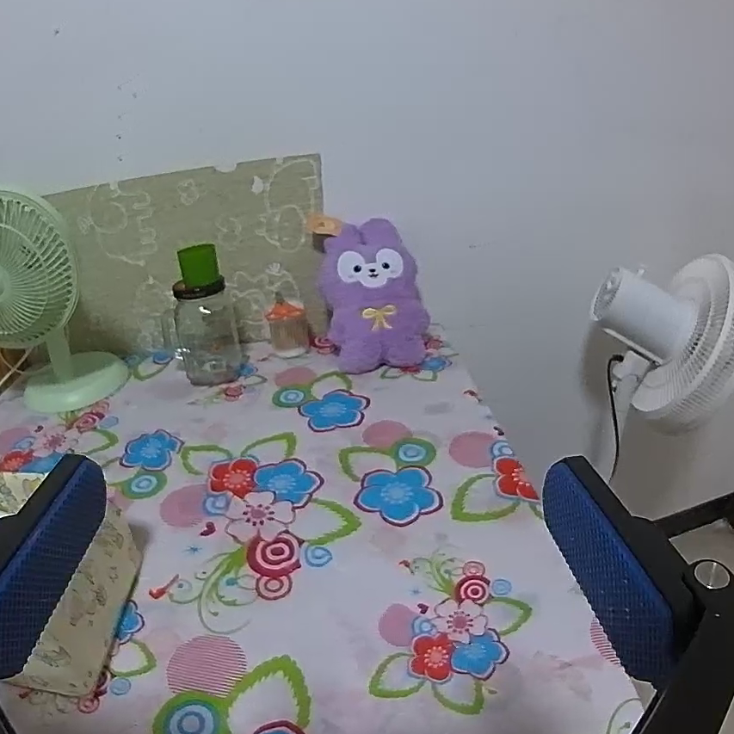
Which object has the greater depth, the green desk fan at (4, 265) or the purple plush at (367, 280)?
The purple plush.
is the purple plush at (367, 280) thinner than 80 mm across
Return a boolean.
False
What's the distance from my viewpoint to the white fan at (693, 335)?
Approximately 0.635 m.
